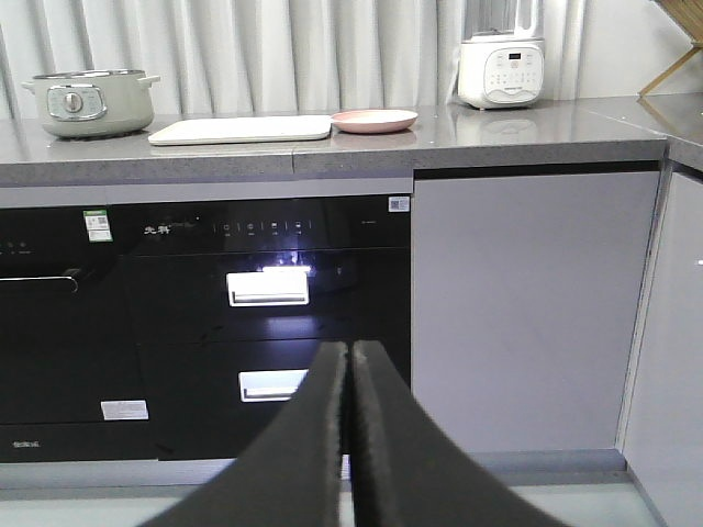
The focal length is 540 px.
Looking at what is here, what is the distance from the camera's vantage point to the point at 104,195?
1.050 meters

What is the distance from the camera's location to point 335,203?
1054mm

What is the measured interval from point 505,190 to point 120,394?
3.063 feet

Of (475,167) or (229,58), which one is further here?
(229,58)

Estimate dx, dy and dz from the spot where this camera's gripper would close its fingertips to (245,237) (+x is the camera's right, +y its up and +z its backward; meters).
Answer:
(-0.208, 0.048, -0.961)

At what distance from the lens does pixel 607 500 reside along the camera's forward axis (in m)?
1.252

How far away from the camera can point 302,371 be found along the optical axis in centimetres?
119.9

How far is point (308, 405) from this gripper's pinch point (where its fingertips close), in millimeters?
33

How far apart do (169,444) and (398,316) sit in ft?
2.036

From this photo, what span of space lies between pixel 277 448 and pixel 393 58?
1.604m

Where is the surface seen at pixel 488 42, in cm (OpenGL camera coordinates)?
(34.0, 50.6, -135.3)

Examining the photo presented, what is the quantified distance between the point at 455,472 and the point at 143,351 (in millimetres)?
1217

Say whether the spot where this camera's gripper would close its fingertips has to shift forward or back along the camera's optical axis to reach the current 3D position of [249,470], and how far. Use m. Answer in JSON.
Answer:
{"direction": "back", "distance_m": 0.051}

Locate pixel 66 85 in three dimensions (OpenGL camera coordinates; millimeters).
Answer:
(-596, 340, -1153)

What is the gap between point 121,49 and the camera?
1.569 m

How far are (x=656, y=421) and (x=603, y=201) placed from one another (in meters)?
0.450

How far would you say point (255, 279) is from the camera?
3.663 ft

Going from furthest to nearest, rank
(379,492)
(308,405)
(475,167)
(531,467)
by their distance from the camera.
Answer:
(531,467) → (475,167) → (308,405) → (379,492)

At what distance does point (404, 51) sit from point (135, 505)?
1.373 m

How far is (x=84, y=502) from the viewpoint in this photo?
51.90 inches

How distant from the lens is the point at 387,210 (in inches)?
41.62

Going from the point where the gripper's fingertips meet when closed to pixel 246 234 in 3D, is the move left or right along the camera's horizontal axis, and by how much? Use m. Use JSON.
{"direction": "left", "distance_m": 0.206}

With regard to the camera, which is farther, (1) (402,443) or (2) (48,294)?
(2) (48,294)

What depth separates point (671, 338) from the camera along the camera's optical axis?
1014 mm

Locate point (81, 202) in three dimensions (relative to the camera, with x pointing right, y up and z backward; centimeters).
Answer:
(-51.6, 8.5, -105.4)

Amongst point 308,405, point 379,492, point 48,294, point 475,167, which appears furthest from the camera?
point 48,294

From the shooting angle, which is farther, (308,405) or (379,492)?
(308,405)
